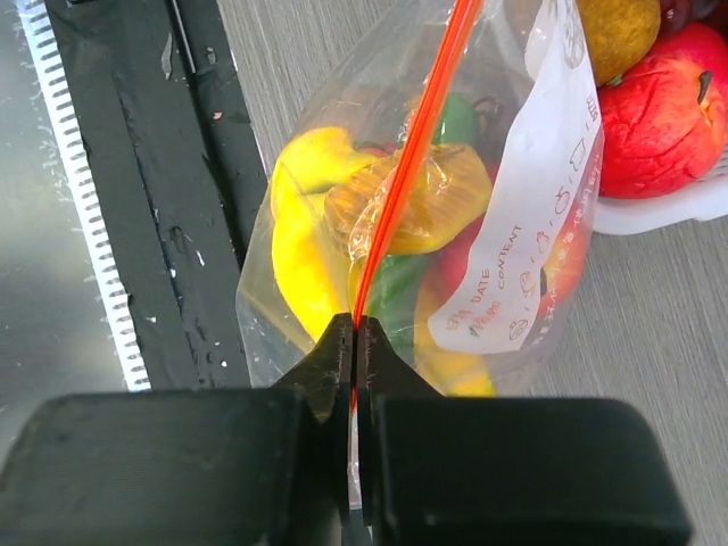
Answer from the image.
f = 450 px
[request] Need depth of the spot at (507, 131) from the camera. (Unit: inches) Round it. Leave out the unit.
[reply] 5
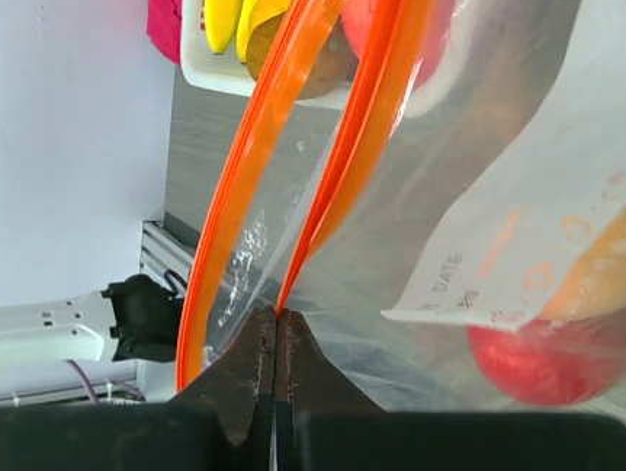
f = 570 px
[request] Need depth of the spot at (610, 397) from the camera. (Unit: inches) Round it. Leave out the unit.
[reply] 13
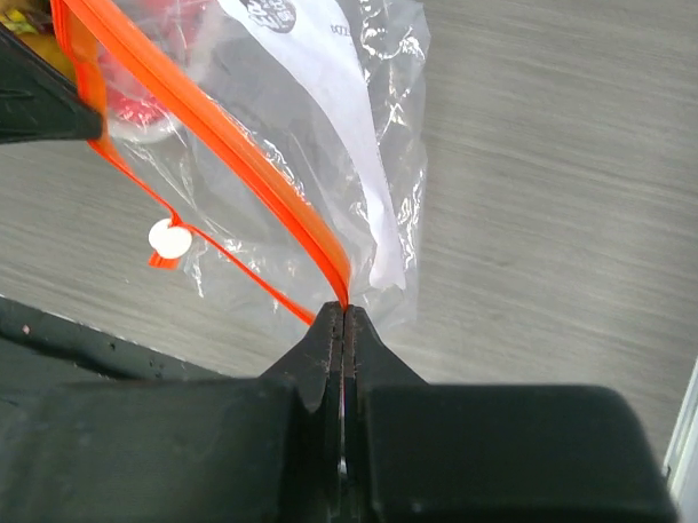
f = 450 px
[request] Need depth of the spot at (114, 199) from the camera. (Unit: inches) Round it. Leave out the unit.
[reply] 18
